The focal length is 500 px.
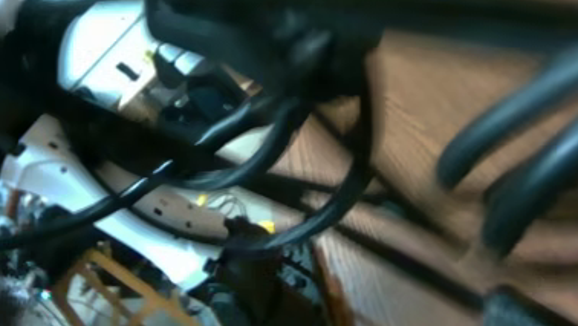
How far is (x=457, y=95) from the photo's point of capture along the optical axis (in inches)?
25.92

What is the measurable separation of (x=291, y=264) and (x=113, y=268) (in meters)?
1.55

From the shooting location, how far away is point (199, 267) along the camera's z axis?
44.6cm

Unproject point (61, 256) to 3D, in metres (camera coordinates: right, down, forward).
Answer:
(-0.804, 0.329, 1.733)

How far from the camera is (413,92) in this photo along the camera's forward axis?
28.97 inches

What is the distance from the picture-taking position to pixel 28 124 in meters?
0.39

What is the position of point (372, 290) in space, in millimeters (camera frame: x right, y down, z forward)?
(86, 132, 537)

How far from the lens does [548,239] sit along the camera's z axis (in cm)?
43.7

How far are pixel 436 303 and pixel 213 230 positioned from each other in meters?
0.21

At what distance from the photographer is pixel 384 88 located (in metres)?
0.81

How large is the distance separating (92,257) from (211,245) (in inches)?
64.71

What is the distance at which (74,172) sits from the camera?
0.40m

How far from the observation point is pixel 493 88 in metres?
0.62

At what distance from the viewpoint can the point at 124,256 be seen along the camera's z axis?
2.05 m

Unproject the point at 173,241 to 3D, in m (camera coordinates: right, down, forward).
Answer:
(-0.103, 0.068, 0.440)
